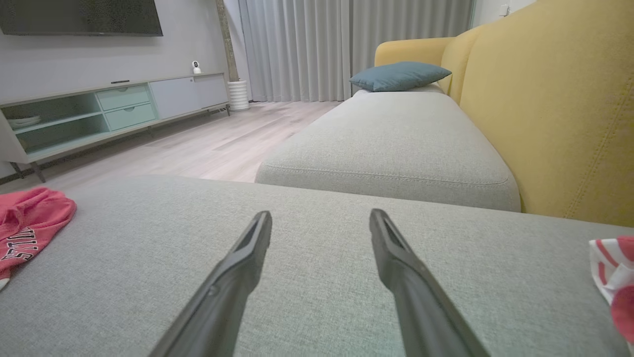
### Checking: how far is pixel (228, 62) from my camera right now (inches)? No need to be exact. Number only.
124

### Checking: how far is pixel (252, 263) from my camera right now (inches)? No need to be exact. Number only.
3

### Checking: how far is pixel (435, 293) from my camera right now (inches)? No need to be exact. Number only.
3

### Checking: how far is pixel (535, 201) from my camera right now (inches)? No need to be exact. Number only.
17

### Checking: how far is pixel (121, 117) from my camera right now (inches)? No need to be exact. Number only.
74

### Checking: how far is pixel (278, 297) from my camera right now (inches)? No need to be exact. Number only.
7

